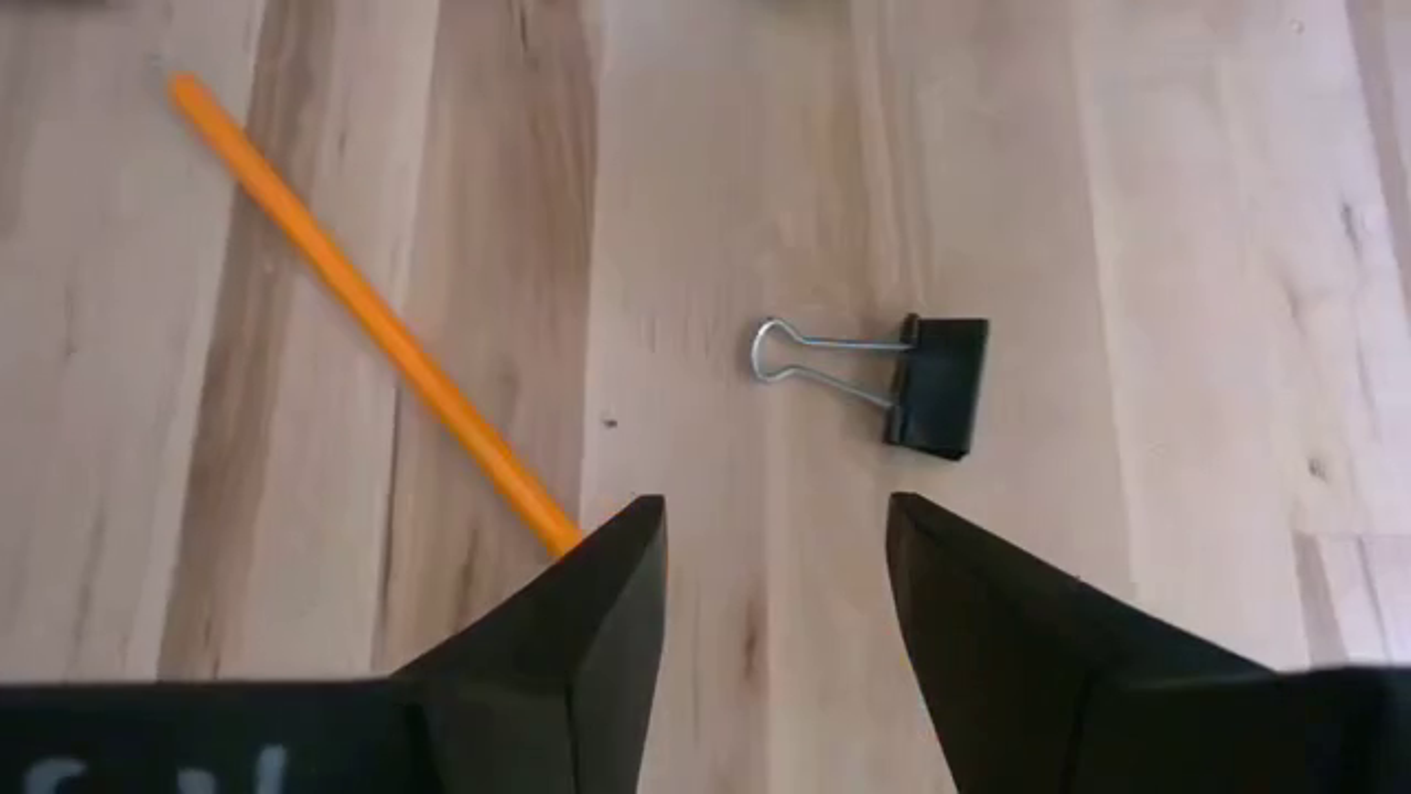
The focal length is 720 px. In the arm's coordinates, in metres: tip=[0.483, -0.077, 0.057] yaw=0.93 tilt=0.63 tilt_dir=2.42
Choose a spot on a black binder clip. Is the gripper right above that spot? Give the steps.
Black binder clip: at (905, 380)
Going straight down, the gripper lands at: (748, 544)
Gap right in the picture ≈ 0.037 m
Gap up in the picture ≈ 0.038 m
Picture right, in the arm's axes = (cos(yaw), sin(yaw)) = (cos(0.93), sin(0.93)) = (0.598, 0.802)
Picture up, in the arm's axes = (-sin(yaw), cos(yaw)) = (-0.802, 0.598)
Move = gap right * picture right + gap up * picture up = 0.037 * (0.598, 0.802) + 0.038 * (-0.802, 0.598) = (-0.008, 0.052) m
New position = tip + move = (0.483, -0.077) + (-0.008, 0.052) = (0.475, -0.025) m
Distance to move = sqrt((-0.008)^2 + 0.052^2) = 0.053 m
Lined up (within 0.02 m)? 0.053 >= 0.02, so no
